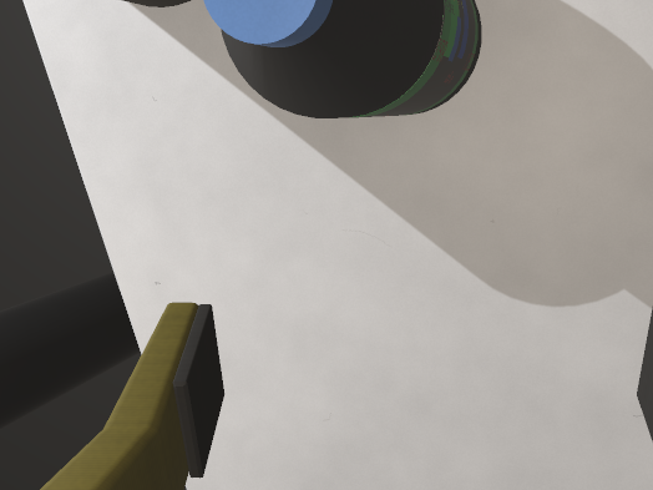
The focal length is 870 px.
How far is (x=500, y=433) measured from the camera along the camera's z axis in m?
0.388

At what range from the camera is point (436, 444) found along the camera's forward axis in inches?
15.65

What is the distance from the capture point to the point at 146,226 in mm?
422

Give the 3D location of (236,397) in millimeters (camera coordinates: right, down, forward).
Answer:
(-43, 73, 423)

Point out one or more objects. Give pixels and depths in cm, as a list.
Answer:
- bottle [343, 25]: 22.9 cm

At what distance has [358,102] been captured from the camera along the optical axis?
0.256m

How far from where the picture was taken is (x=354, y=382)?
0.404 meters

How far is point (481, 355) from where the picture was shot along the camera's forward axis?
1.263 ft

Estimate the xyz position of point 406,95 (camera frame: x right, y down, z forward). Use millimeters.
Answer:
(26, -48, 279)

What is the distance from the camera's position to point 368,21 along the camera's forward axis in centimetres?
23.3

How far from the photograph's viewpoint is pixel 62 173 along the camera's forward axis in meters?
1.323

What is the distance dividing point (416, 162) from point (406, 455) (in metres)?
0.136
